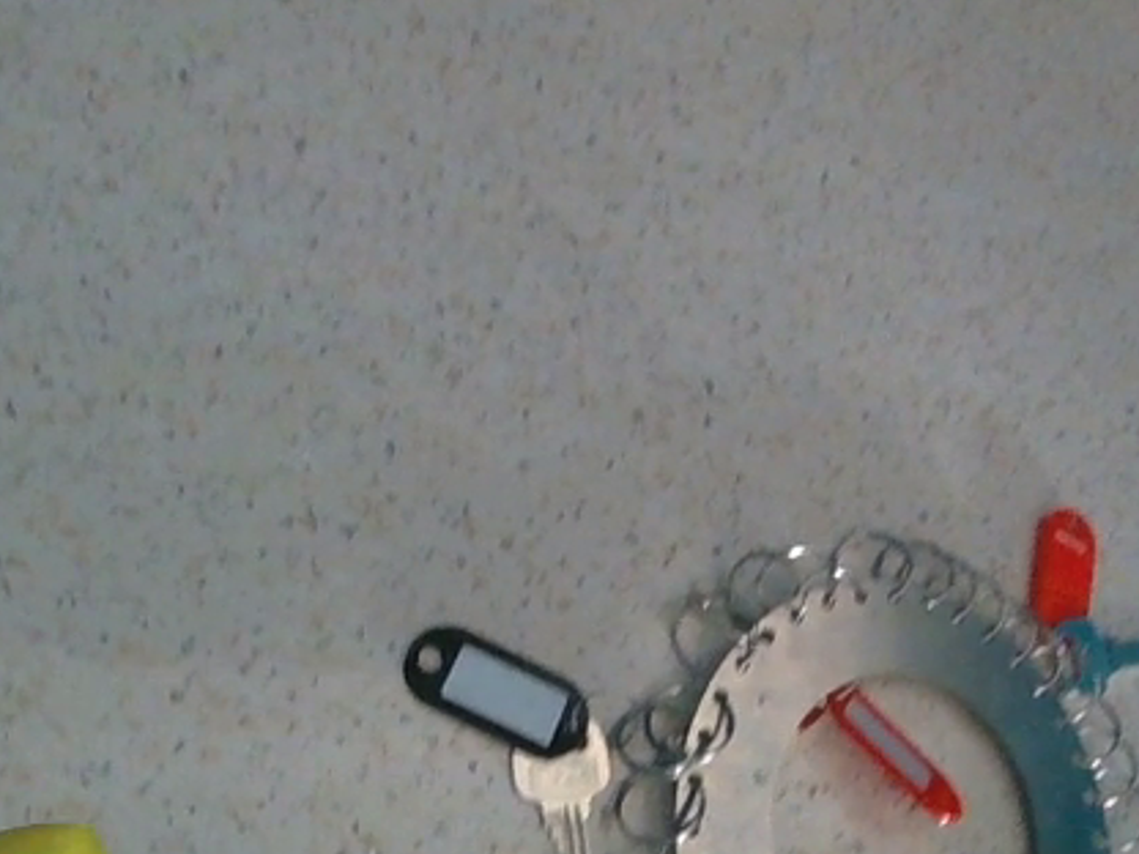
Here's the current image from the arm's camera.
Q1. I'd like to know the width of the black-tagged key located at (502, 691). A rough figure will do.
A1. 2 cm

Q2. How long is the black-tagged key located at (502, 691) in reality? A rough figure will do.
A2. 5 cm

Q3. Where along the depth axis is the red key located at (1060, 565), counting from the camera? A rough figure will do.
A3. 34 cm

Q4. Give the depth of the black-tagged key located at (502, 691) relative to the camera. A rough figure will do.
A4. 27 cm

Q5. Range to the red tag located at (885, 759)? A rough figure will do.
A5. 29 cm

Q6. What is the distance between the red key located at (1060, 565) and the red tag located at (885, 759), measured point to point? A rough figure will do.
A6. 10 cm

